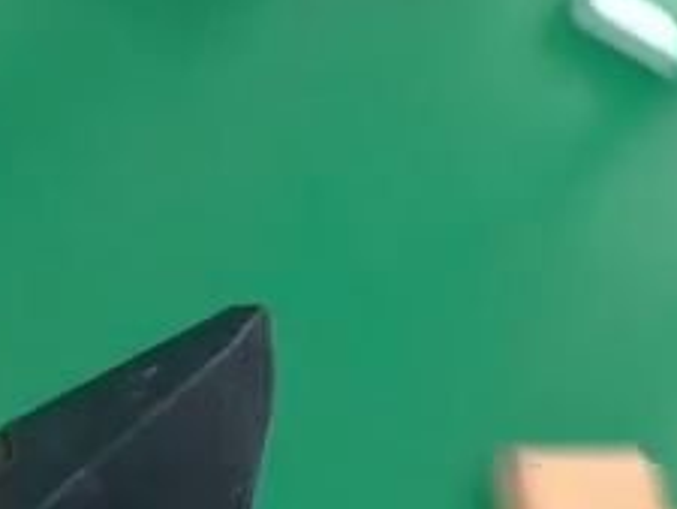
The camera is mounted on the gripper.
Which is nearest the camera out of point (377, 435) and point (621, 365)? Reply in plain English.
Closer: point (377, 435)

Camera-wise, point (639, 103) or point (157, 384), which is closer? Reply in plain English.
Point (157, 384).

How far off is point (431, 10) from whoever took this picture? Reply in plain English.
It's 397 millimetres away.

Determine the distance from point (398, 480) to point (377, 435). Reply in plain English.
Around 15 millimetres.

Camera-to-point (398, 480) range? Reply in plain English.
300 millimetres from the camera.

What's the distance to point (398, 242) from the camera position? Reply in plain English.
That's 338 millimetres.

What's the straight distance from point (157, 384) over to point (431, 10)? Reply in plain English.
Close to 331 millimetres.

